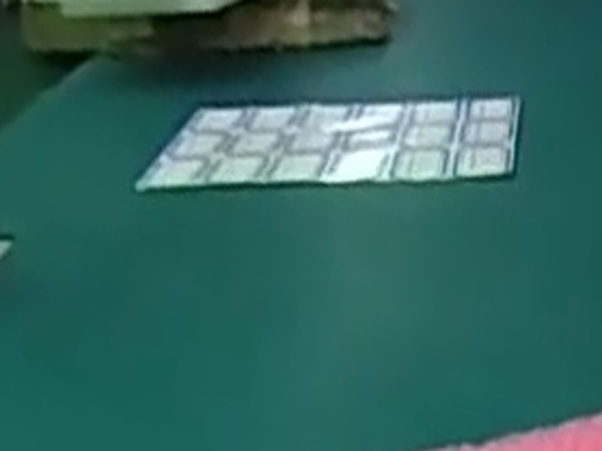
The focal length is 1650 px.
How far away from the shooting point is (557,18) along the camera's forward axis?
1204 mm

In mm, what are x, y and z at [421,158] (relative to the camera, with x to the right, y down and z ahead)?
(50, -28, 677)

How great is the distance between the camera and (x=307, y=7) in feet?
2.984

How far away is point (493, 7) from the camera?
45.97 inches

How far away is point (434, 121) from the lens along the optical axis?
2.374 ft

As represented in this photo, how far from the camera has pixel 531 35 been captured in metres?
1.198

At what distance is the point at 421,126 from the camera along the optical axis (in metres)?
0.718

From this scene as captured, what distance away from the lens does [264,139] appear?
724mm

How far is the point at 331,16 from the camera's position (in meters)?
0.909

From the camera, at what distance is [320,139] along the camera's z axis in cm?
71.9

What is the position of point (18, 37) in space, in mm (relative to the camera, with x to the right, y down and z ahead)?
(-162, -108, 966)

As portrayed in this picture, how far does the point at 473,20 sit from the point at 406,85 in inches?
11.53

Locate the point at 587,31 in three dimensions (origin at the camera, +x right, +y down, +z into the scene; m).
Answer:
(0.214, -0.145, 1.217)
